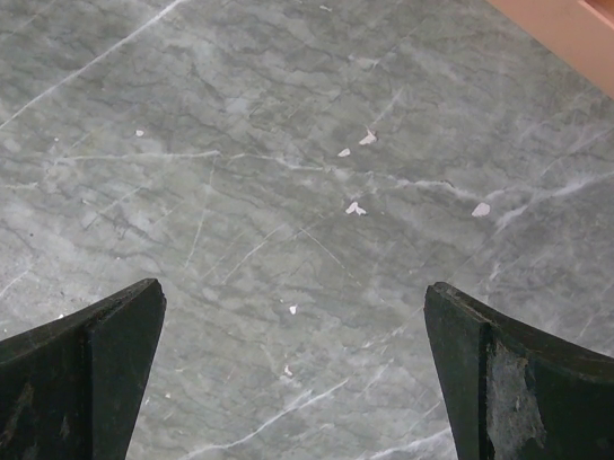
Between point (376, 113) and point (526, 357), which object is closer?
point (526, 357)

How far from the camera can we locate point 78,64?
0.255m

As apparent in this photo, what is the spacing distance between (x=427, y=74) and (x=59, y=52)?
0.212m

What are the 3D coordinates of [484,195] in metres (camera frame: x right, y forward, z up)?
(0.103, 0.256, 0.020)

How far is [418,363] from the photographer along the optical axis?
0.256 metres

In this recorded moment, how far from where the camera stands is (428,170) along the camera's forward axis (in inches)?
10.08

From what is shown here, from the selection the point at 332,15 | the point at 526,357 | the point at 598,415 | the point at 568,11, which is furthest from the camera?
the point at 332,15

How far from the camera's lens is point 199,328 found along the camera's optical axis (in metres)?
0.255

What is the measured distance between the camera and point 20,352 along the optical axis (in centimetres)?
8.2

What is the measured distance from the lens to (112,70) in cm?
25.5

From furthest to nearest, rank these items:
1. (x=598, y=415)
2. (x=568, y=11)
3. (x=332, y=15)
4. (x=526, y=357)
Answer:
(x=332, y=15) → (x=568, y=11) → (x=526, y=357) → (x=598, y=415)

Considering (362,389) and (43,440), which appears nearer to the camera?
(43,440)

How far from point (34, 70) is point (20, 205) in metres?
0.078

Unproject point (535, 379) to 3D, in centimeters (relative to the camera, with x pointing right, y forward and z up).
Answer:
(4.2, 8.1, -2.8)

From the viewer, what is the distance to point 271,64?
25.6 centimetres

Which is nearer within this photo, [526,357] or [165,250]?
[526,357]

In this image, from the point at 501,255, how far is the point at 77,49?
272 mm

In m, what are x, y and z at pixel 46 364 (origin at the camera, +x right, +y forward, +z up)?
(-0.048, 0.081, -0.025)

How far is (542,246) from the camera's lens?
25.6 cm

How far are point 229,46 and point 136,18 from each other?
0.185ft

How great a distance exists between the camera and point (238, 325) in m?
0.255

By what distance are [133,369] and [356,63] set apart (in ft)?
0.671

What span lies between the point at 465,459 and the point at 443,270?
0.495 feet
